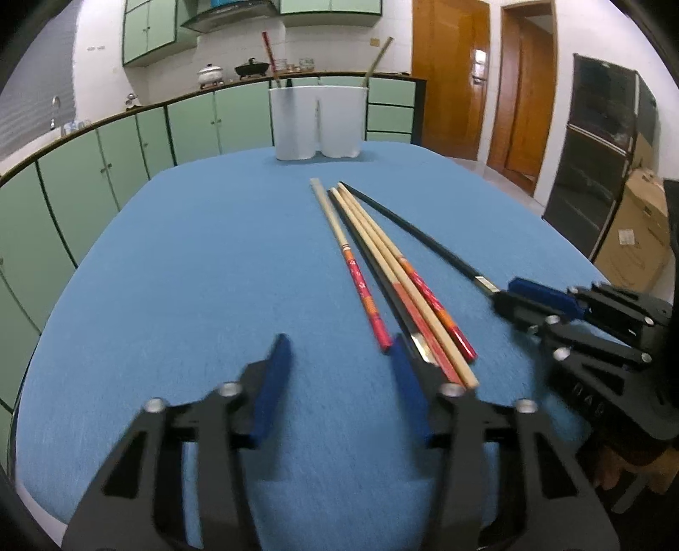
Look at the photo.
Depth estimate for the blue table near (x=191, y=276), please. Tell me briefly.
Roughly 168 millimetres.
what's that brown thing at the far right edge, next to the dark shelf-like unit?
a cardboard box
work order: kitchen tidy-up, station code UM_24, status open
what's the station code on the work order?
the station code is UM_24.
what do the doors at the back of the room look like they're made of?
they look like they're made of wood.
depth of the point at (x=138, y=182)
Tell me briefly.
1344 millimetres.
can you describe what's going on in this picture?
a robot gripper is over a blue table with a handful of chopsticks or thin sticks lying on it, and another black gripper reaches in from the right. two white containers with a stick in each stand at the far end of the table. behind them is a kitchen with light green cabinets and brown doors.
